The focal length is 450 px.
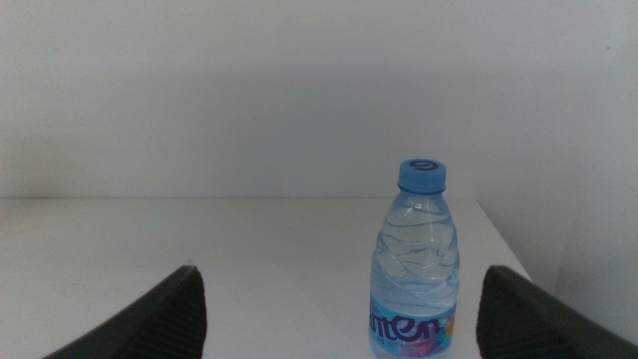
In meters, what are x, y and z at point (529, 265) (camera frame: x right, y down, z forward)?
(0.327, 0.126, 0.680)

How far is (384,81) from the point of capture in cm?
58.0

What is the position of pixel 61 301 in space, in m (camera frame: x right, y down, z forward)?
(-0.242, 0.116, 0.437)

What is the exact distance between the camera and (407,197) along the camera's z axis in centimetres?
30.6

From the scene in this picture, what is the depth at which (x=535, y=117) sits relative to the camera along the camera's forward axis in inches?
23.31

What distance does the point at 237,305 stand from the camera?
0.428 m

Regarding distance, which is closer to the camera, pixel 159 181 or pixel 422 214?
pixel 422 214

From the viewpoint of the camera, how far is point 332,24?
0.553 m

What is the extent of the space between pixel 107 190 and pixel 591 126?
0.674m

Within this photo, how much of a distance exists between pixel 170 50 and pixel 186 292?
0.529m

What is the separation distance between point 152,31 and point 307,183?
28.2cm

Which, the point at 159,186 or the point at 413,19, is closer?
the point at 413,19

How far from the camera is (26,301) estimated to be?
1.434ft

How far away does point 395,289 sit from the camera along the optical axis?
1.023 feet

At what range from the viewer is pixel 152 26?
56.1cm

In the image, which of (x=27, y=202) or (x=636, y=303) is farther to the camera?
(x=27, y=202)

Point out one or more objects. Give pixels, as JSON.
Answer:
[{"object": "water bottle", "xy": [421, 264]}]

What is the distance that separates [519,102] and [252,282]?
40.7 centimetres
